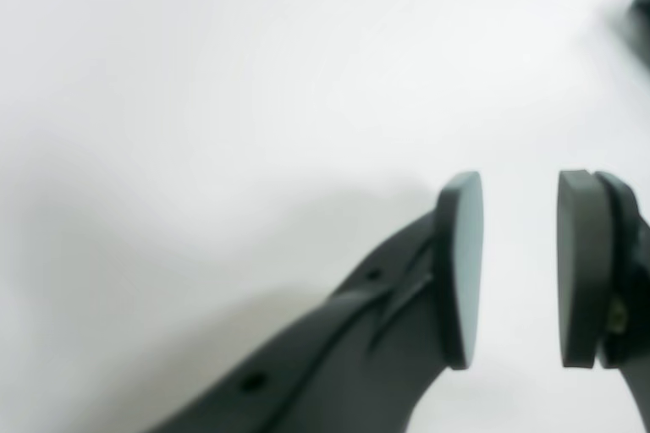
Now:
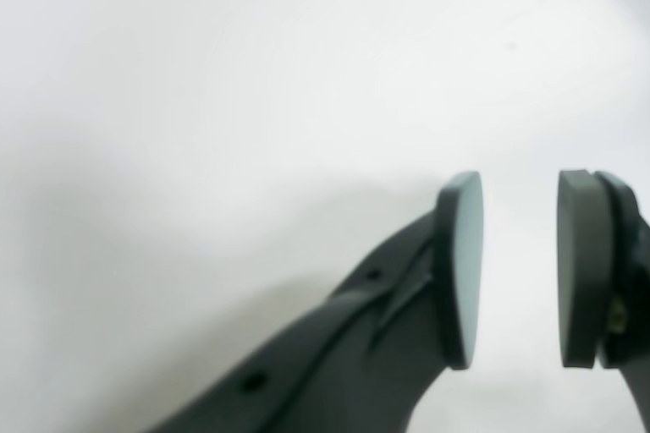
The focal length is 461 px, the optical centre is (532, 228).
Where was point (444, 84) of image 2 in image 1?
[452, 150]
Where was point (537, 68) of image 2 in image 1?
[539, 135]
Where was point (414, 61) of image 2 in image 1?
[424, 128]
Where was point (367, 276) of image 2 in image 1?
on the gripper
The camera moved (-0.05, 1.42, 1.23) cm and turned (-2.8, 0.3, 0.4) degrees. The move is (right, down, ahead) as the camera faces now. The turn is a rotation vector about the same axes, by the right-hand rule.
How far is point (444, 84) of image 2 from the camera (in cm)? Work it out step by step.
In image 1: (452, 150)
Lens distortion: small
Without the rotation = (452, 150) rotated by (2.8, -0.3, -0.4) degrees = (448, 127)
Parallax in y = 127 - 84 = 43 px
Pixels from centre = 127 - 228 = -101 px
Depth = (focal length * move down - pixels from centre * move ahead) / parallax = (461 * 1.42 - (-101) * 1.23) / 43 = (654.62 - (-124.23)) / 43 = 778.85 / 43 = 18.1 cm
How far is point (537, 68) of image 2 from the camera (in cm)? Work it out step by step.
In image 1: (539, 135)
Lens distortion: small
Without the rotation = (539, 135) rotated by (2.8, -0.3, -0.4) degrees = (536, 111)
Parallax in y = 111 - 68 = 43 px
Pixels from centre = 111 - 228 = -117 px
Depth = (focal length * move down - pixels from centre * move ahead) / parallax = (461 * 1.42 - (-117) * 1.23) / 43 = (654.62 - (-143.91)) / 43 = 798.53 / 43 = 18.6 cm
